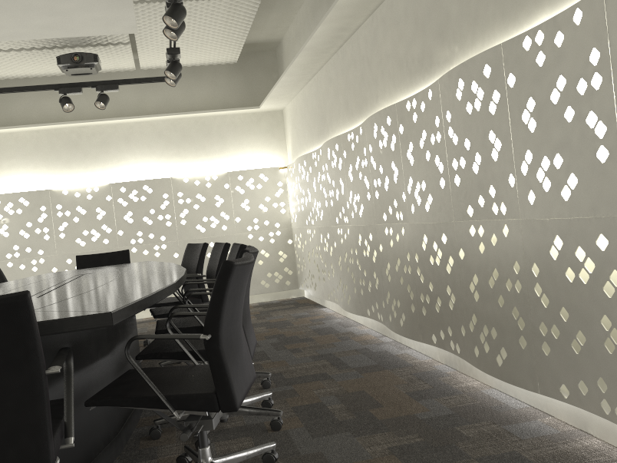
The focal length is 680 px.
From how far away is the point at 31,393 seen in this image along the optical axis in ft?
5.48

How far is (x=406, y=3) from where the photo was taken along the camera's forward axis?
11.6 feet

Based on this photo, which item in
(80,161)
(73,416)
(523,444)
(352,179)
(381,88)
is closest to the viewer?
(73,416)

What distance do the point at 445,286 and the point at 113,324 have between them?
72.9 inches

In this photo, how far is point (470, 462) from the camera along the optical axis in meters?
2.22

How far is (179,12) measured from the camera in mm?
3402

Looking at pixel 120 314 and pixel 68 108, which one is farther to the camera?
pixel 68 108

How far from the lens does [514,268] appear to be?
2.62 m

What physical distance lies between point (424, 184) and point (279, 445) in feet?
5.31

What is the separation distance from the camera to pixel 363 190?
4.43m

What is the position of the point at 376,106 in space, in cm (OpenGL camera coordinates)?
(42, 77, -421)

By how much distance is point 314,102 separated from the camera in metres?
5.84

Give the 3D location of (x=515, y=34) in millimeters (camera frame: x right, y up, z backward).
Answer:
(769, 734, -2536)

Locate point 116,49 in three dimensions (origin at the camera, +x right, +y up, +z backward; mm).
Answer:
(-1681, 1590, -5923)

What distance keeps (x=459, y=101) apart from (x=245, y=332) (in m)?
1.31

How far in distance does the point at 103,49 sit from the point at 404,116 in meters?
3.38

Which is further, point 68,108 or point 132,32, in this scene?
point 68,108

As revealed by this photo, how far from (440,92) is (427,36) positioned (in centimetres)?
41

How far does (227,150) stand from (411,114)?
156 inches

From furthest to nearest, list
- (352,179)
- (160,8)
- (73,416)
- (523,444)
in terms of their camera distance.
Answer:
(160,8) > (352,179) > (523,444) > (73,416)

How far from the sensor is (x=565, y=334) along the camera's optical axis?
7.63 feet

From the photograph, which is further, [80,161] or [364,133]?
[80,161]

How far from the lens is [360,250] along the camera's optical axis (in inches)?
183
